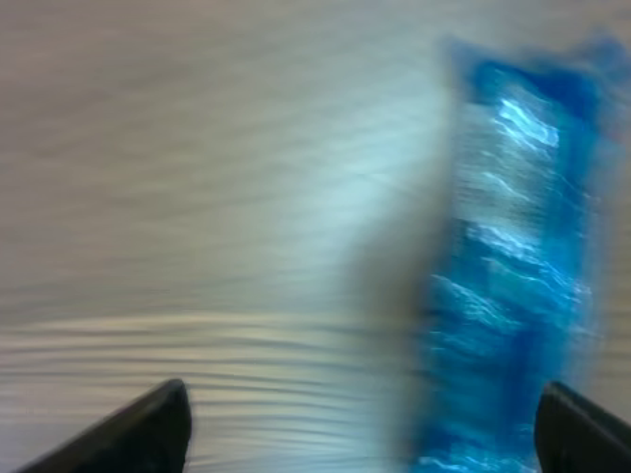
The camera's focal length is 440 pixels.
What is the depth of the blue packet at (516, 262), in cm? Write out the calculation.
Actual size ≈ 6.0 cm
Opposite edges: (448, 252), (596, 275)
Size in the image = √((596 - 448)² + (275 - 252)²) = 150 px
Depth = focal length × actual size / size in the image = 440 × 6.0 / 150 = 17.6 cm
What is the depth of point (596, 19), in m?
0.164
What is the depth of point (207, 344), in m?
0.210
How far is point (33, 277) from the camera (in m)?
0.221
